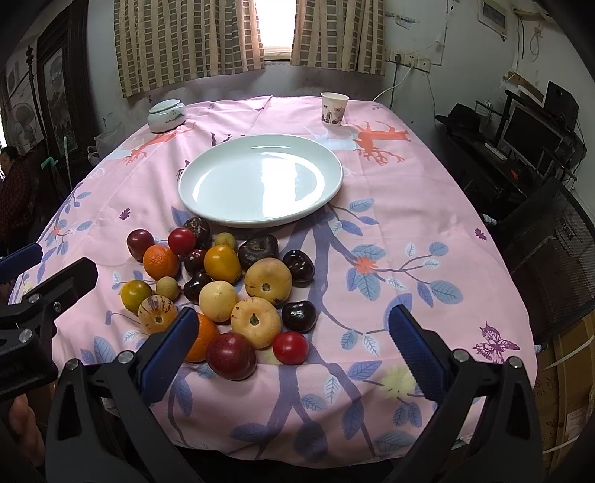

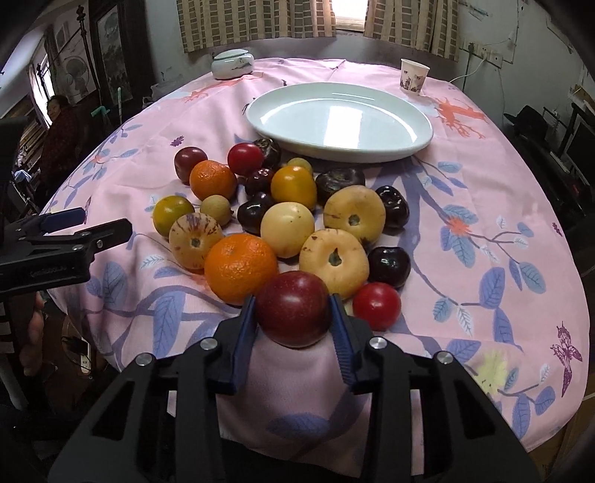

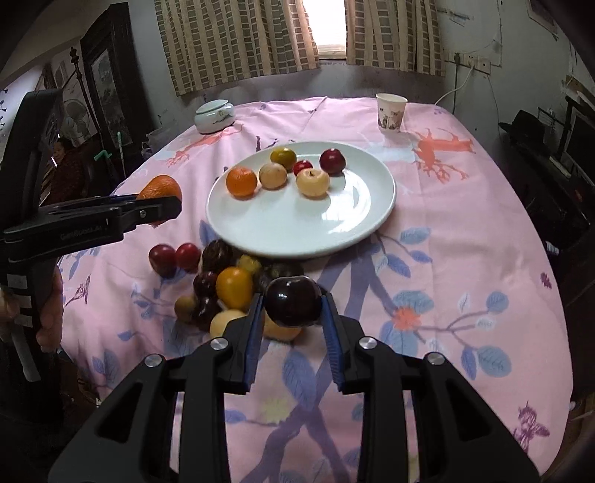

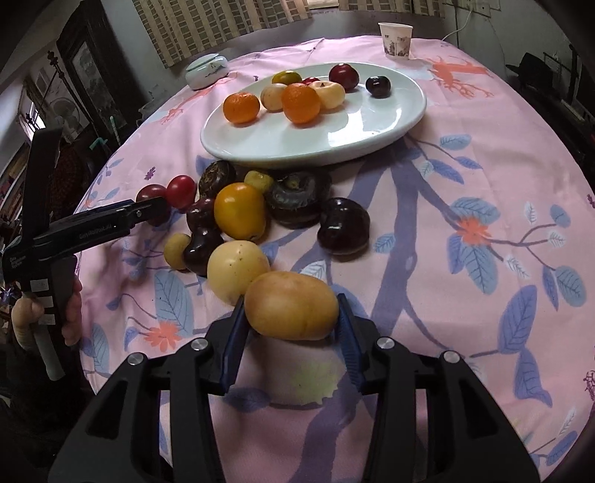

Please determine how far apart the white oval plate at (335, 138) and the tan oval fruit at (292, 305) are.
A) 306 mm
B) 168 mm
B) 168 mm
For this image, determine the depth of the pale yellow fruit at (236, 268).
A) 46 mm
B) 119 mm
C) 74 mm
B) 119 mm
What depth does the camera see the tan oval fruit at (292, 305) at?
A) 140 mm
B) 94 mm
B) 94 mm
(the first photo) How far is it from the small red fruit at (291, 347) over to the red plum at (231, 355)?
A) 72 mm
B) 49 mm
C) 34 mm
B) 49 mm
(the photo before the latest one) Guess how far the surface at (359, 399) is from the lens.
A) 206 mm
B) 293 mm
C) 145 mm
C) 145 mm
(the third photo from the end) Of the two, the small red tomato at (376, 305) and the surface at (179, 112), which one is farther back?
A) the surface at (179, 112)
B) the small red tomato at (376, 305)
A) the surface at (179, 112)
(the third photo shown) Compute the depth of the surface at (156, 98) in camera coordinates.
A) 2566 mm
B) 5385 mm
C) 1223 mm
C) 1223 mm
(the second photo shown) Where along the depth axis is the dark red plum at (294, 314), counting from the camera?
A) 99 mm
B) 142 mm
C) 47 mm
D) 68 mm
A) 99 mm
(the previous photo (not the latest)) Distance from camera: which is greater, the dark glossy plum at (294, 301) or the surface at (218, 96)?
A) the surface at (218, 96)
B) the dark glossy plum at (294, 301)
A) the surface at (218, 96)
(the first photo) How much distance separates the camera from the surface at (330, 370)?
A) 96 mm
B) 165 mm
B) 165 mm
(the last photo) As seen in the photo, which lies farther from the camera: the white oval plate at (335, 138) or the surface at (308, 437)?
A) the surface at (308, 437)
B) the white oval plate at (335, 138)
B) the white oval plate at (335, 138)
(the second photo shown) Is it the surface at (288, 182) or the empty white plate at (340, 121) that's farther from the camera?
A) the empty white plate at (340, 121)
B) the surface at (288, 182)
A) the empty white plate at (340, 121)
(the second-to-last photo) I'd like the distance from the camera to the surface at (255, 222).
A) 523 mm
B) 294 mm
B) 294 mm
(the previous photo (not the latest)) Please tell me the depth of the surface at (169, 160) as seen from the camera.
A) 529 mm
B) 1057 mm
A) 529 mm
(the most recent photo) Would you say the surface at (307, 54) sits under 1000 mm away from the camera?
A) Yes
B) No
A) Yes
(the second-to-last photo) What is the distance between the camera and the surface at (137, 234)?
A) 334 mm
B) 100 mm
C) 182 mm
A) 334 mm
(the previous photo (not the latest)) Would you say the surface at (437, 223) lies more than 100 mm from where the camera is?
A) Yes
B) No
A) Yes
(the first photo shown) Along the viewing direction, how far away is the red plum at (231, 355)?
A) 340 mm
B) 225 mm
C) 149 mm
C) 149 mm
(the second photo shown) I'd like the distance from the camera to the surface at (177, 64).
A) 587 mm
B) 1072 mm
B) 1072 mm
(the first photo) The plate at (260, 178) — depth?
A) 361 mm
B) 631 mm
A) 361 mm
